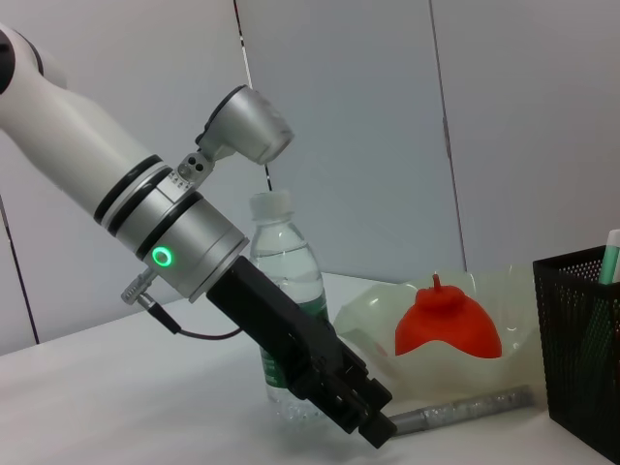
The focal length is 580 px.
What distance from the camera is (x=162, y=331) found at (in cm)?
78.3

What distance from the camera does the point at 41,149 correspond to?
1.145 ft

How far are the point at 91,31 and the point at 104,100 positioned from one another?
9.6 cm

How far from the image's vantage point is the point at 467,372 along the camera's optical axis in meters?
0.42

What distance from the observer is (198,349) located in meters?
0.68

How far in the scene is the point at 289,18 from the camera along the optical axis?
862 mm

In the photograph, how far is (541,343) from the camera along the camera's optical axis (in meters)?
0.39

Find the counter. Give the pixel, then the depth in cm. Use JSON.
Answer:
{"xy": [98, 397], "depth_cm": 58.9}

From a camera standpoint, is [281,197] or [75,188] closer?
[75,188]

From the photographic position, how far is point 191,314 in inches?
33.44

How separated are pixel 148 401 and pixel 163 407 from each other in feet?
0.09

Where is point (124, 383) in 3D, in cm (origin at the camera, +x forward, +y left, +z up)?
(61.8, 20.1, -15.6)

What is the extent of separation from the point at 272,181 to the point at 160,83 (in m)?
0.24

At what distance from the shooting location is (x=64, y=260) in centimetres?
84.4

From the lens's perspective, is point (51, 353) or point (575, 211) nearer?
point (575, 211)

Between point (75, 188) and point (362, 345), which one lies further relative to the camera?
point (362, 345)

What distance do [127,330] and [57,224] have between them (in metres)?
0.18

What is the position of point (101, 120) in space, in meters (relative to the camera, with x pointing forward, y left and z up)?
(0.361, 0.132, 0.069)
